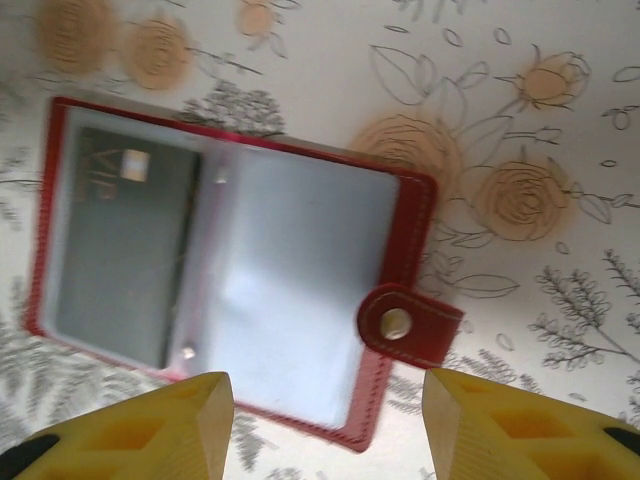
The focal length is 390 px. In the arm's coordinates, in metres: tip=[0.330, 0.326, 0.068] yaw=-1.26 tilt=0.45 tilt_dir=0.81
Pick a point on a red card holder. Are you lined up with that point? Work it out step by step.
Red card holder: pixel (434, 320)
Where the gripper would land: (357, 329)
Gap right in the picture ≈ 0.026 m
Gap up in the picture ≈ 0.009 m
Picture right, in the arm's axes = (cos(yaw), sin(yaw)) = (cos(-1.26), sin(-1.26)) = (0.306, -0.952)
Picture up, in the arm's axes = (-sin(yaw), cos(yaw)) = (0.952, 0.306)
Move = gap right × picture right + gap up × picture up = 0.026 × (0.306, -0.952) + 0.009 × (0.952, 0.306) = (0.017, -0.022) m
New position = tip + move = (0.330, 0.326) + (0.017, -0.022) = (0.347, 0.304) m
Distance to move = √(0.017² + (-0.022)²) = 0.028 m
Lined up (within 0.02 m)? 0.028 ≥ 0.02, so no
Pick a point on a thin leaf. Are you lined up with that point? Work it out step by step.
Thin leaf: pixel (481, 285)
Where the gripper would land: (357, 329)
Gap right in the picture ≈ 0.043 m
Gap up in the picture ≈ 0.017 m
Picture right, in the arm's axes = (cos(yaw), sin(yaw)) = (cos(-1.26), sin(-1.26)) = (0.306, -0.952)
Picture up, in the arm's axes = (-sin(yaw), cos(yaw)) = (0.952, 0.306)
Move = gap right × picture right + gap up × picture up = 0.043 × (0.306, -0.952) + 0.017 × (0.952, 0.306) = (0.029, -0.036) m
New position = tip + move = (0.330, 0.326) + (0.029, -0.036) = (0.359, 0.290) m
Distance to move = √(0.029² + (-0.036)²) = 0.046 m
Lined up (within 0.02 m)? 0.046 ≥ 0.02, so no
